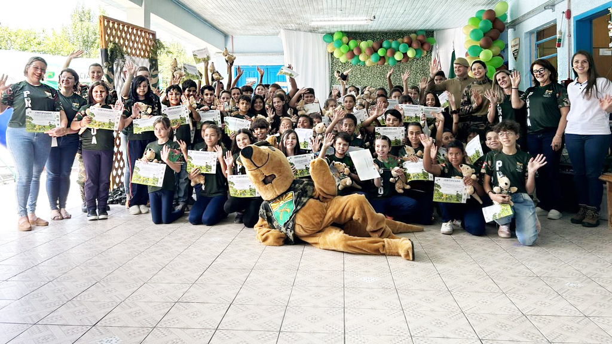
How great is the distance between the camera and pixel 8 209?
554cm

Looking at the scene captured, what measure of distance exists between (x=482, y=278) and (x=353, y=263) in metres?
0.84

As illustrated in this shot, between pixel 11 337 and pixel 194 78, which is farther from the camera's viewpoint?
pixel 194 78

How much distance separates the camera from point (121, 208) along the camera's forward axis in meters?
5.53

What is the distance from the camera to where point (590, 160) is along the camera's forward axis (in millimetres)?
4383

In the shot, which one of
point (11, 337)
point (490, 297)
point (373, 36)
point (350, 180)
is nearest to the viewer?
point (11, 337)

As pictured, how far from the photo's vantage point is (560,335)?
2.17 meters

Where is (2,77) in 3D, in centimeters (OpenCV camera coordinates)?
(-271, -85, 428)

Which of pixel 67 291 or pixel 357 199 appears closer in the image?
pixel 67 291

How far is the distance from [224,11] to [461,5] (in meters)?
4.82

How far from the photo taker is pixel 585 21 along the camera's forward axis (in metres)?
6.40

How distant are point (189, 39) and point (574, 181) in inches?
343

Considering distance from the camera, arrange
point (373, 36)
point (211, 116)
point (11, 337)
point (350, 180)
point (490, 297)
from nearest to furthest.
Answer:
point (11, 337) → point (490, 297) → point (350, 180) → point (211, 116) → point (373, 36)

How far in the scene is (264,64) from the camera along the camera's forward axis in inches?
539

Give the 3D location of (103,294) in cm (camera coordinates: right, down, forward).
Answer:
(-118, 71, 278)

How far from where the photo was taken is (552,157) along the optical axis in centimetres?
471

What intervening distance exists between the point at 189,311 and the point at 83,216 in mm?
3090

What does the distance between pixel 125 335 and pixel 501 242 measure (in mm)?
2920

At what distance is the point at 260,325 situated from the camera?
2322mm

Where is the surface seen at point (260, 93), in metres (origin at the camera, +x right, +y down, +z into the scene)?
(-0.61, -1.06, 6.48)

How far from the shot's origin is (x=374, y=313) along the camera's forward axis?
2449 mm

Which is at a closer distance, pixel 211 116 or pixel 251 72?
pixel 211 116

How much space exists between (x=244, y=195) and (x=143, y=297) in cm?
182
